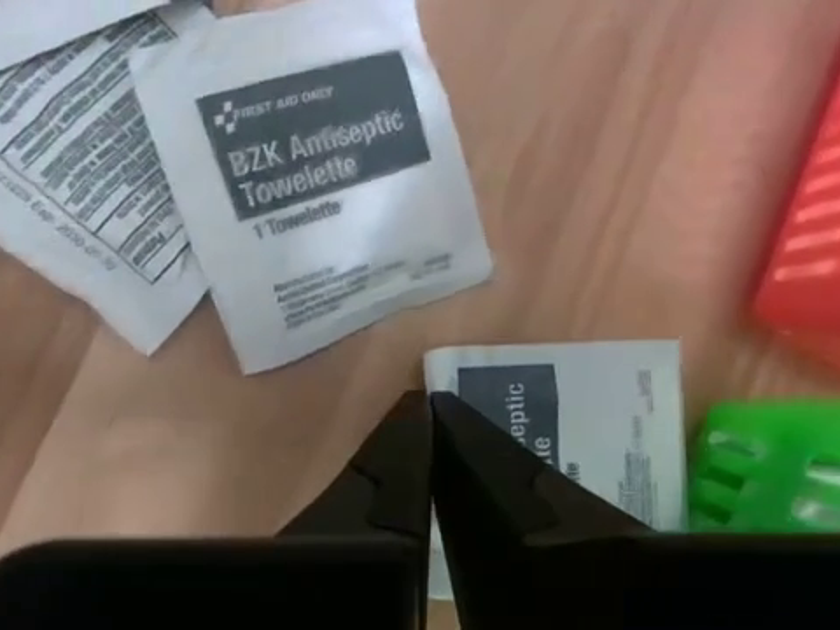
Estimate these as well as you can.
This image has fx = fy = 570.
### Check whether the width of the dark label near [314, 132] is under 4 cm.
yes

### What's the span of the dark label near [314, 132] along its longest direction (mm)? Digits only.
37

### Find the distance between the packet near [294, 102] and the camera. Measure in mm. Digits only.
99

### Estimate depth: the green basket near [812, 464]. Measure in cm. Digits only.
10.1

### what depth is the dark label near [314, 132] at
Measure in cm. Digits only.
10.0

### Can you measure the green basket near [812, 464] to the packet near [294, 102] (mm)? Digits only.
112

